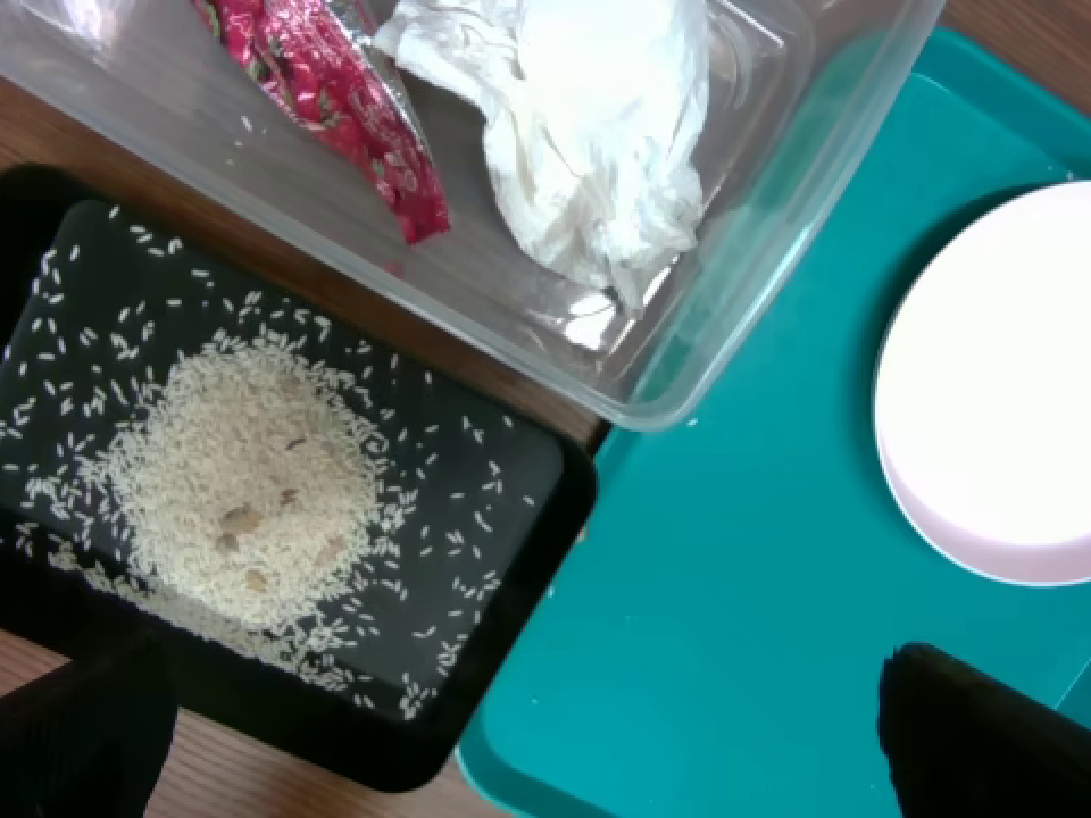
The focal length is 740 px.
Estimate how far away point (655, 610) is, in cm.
36.7
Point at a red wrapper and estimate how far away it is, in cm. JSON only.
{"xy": [337, 103], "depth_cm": 28.6}
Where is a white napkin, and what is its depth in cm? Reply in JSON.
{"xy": [587, 114], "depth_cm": 28.6}
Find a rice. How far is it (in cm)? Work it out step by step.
Position in the image: (246, 480)
Endpoints: (174, 588), (327, 382)
Size in pixels = √((327 − 174)² + (588 − 382)²) = 257 px
Physical size ≈ 12.6 cm
Depth = focal length × physical size ÷ size in pixels = 740 × 12.6 ÷ 257 = 36.3 cm
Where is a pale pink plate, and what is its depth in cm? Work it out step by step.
Position in the image: (1064, 376)
Endpoints: (1064, 182), (1064, 585)
Size in pixels = 585 − 182 = 403 px
Physical size ≈ 19.4 cm
Depth = focal length × physical size ÷ size in pixels = 740 × 19.4 ÷ 403 = 35.6 cm
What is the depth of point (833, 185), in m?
0.23
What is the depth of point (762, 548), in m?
0.36
